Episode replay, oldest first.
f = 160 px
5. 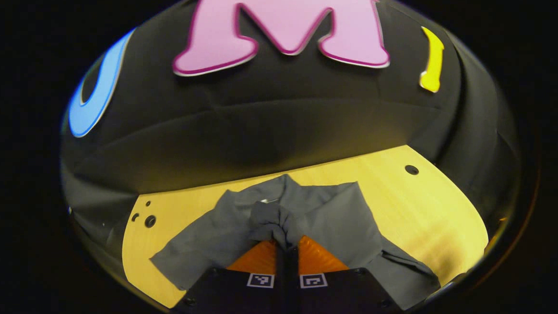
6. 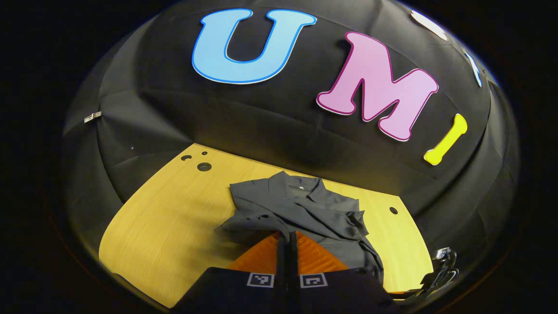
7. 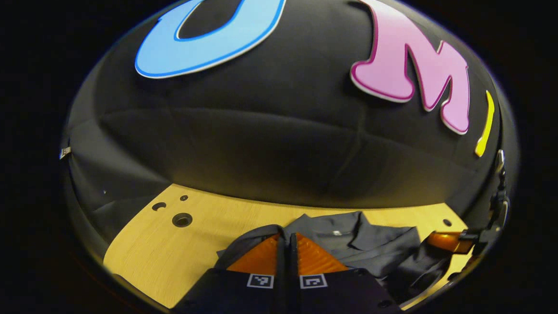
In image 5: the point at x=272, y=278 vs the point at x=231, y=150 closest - the point at x=272, y=278
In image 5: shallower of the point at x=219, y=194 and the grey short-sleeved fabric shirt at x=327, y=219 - the grey short-sleeved fabric shirt at x=327, y=219
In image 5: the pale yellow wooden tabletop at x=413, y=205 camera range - 239 mm
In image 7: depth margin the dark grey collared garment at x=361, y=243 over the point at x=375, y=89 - 69 mm
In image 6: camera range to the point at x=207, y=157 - 573 mm
